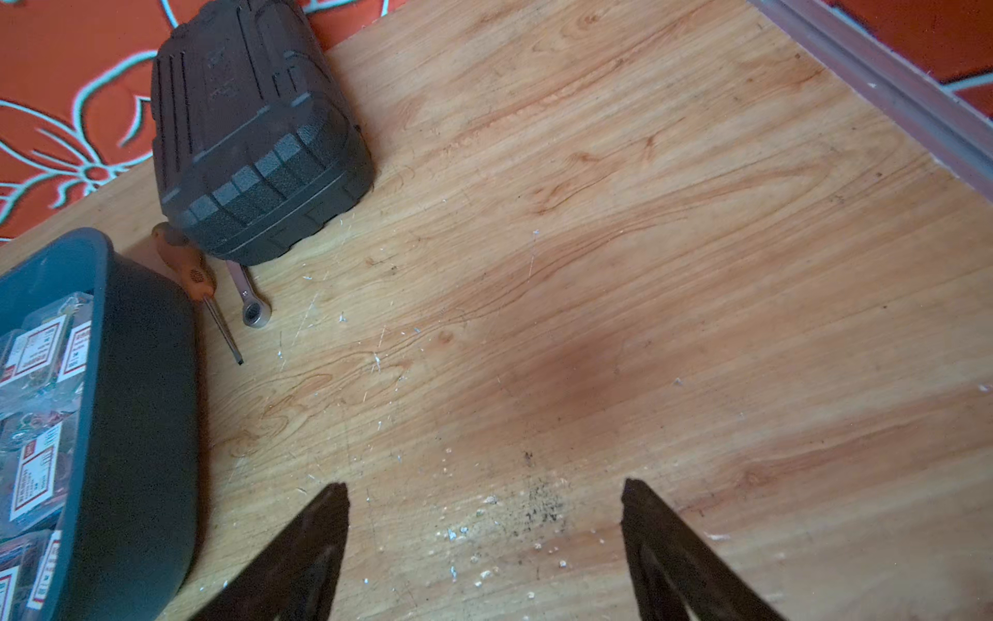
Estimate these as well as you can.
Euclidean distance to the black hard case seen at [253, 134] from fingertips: 25.2 cm
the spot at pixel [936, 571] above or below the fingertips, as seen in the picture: below
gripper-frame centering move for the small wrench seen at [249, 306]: left 17.9 cm; down 3.0 cm
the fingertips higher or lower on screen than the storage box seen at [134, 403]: lower
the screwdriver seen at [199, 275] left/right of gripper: left
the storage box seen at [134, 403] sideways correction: left 19.8 cm
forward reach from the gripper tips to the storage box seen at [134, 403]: 8.6 cm
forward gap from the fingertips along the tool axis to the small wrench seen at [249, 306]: 16.7 cm
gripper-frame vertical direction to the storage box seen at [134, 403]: down
